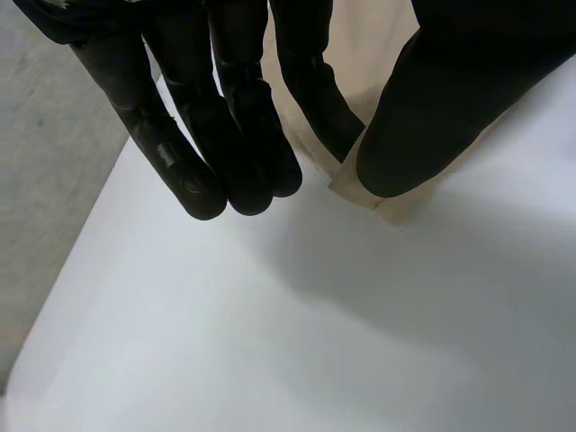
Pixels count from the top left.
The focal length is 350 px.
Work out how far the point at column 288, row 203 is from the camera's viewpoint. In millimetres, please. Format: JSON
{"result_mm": 218}
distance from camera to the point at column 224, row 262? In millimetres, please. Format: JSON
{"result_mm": 233}
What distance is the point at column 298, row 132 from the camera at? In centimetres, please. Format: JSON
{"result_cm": 24}
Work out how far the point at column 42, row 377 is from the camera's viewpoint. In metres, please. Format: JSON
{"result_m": 0.37}
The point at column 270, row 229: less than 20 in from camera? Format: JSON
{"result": true}
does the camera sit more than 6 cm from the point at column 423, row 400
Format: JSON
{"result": true}
